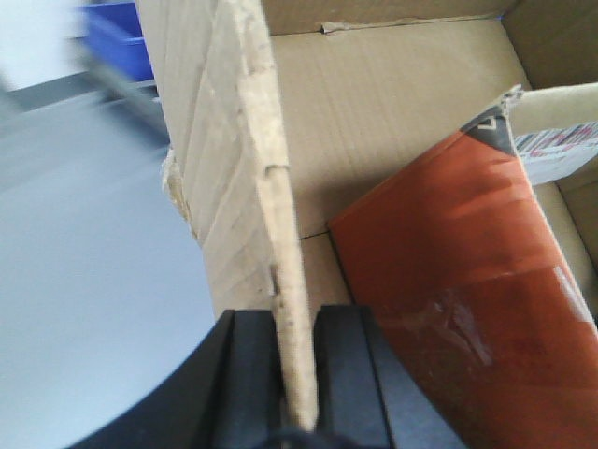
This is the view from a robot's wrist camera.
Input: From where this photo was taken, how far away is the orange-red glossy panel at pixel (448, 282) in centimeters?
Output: approximately 22.4 cm
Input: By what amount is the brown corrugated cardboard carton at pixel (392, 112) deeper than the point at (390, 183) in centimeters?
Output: approximately 10.2 cm
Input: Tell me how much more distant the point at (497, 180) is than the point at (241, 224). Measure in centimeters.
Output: approximately 7.3 cm
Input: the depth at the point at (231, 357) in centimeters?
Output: approximately 8.9 cm
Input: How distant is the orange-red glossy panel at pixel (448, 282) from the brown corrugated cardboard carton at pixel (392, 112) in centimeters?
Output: approximately 16.1 cm
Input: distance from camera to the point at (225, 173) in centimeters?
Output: approximately 12.1 cm
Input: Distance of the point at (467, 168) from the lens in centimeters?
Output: approximately 19.8 cm
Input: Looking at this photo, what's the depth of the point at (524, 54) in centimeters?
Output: approximately 39.6 cm
